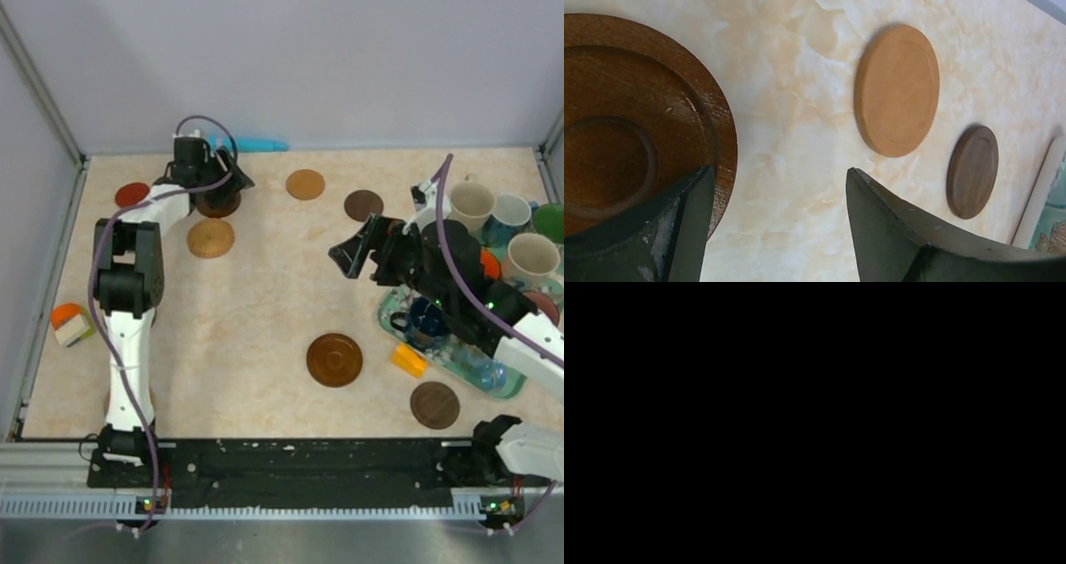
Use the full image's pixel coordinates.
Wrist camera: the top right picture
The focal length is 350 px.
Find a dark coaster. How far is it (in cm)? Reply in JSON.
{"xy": [972, 172], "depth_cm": 32.2}
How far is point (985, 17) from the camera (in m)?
0.311
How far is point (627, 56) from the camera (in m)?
0.131
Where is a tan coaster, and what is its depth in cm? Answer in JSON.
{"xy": [896, 88], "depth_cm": 23.5}
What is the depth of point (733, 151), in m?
0.160
